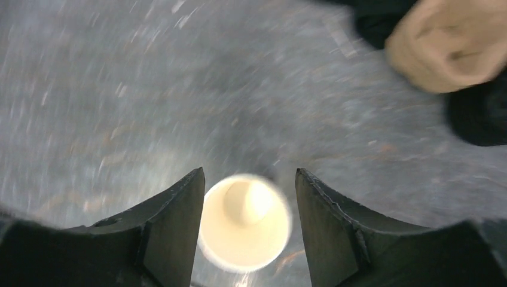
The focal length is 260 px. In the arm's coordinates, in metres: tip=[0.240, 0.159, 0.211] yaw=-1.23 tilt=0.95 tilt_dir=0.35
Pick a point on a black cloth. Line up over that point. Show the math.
Black cloth: pixel (476, 110)
Spot straight below the gripper: (252, 166)
Gap right in the image ≈ 0.260 m
Gap up in the image ≈ 0.066 m
Image right, in the arm's axes = (cos(yaw), sin(yaw)) = (cos(-1.23), sin(-1.23)) = (0.334, -0.942)
Image up, in the arm's axes = (-sin(yaw), cos(yaw)) = (0.942, 0.334)
Move = gap right · image right + gap up · image up = 0.260 · (0.334, -0.942) + 0.066 · (0.942, 0.334) = (0.149, -0.223) m
New position = tip + move = (0.240, 0.159) + (0.149, -0.223) = (0.389, -0.064) m
Distance to move = √(0.149² + (-0.223)²) = 0.268 m
Lined up before the move (within 0.02 m)? 0.268 ≥ 0.02, so no
